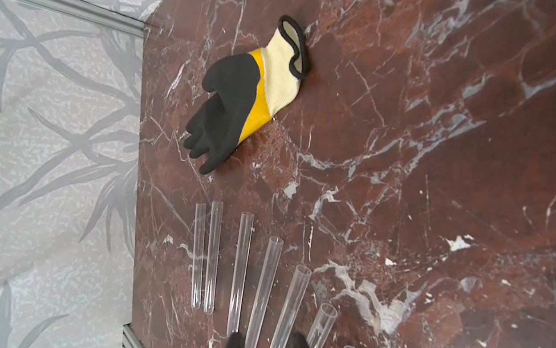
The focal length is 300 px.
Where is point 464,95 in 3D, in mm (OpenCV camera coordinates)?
(119, -47, 198)

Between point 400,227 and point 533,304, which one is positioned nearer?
point 533,304

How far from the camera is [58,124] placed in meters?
0.67

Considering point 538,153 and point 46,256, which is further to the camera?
point 46,256

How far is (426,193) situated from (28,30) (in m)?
0.83

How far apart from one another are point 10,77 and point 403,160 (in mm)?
784

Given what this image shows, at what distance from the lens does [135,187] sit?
0.77 meters

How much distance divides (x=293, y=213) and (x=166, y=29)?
498mm

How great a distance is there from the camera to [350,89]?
10.37 inches

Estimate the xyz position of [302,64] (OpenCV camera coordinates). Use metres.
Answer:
(0.023, -0.101, 0.298)

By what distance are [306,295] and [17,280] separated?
684mm

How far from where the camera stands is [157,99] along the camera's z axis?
631 mm

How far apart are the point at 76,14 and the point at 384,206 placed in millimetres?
791

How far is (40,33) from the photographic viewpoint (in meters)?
0.64

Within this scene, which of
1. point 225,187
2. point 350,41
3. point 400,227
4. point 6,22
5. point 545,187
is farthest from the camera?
point 6,22

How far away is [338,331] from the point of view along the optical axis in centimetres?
26.3

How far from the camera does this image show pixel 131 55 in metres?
0.76

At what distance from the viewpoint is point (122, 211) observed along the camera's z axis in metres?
0.75

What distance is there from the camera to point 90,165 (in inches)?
27.82

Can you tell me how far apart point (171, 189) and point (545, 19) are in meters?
0.53

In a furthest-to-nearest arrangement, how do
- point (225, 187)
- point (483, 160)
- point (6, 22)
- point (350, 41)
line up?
point (6, 22), point (225, 187), point (350, 41), point (483, 160)

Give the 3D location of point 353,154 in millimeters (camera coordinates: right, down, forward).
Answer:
(63, -15, 259)

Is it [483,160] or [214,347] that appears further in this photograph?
[214,347]
